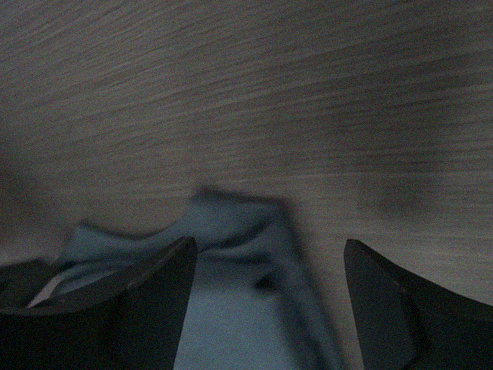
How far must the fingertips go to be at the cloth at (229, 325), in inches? 3.9 inches away.
